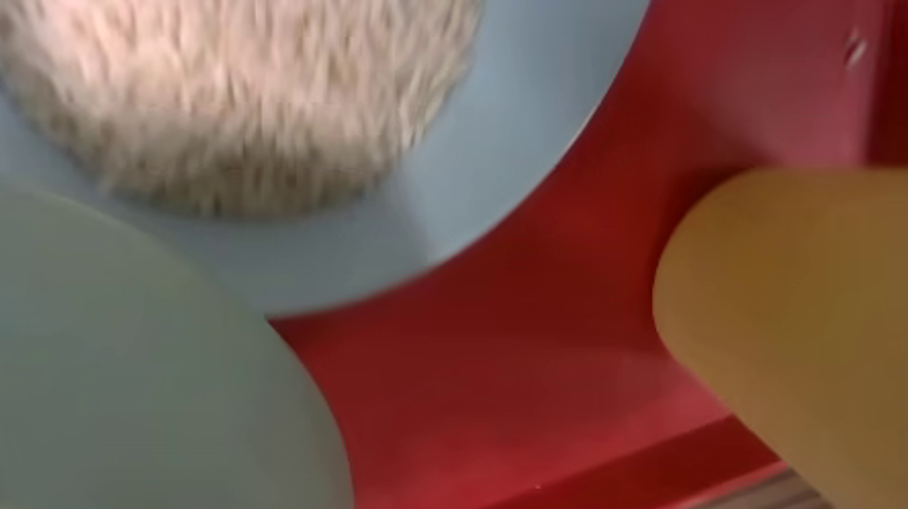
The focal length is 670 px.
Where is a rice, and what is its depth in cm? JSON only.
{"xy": [236, 90], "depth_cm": 13.1}
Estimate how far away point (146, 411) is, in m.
0.067
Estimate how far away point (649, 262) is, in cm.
17.0
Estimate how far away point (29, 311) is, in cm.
6.6
